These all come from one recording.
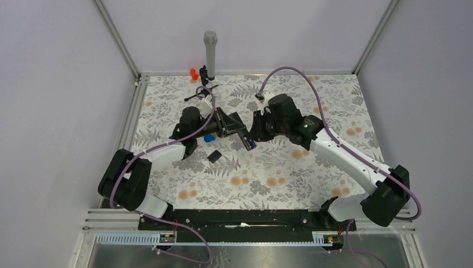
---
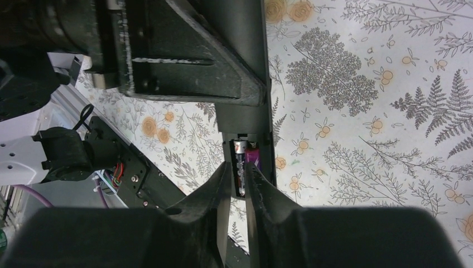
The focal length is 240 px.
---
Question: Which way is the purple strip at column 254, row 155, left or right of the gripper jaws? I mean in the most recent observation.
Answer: right

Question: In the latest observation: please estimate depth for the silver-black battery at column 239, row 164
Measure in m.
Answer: 0.171

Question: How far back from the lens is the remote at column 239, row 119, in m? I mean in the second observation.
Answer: 0.159

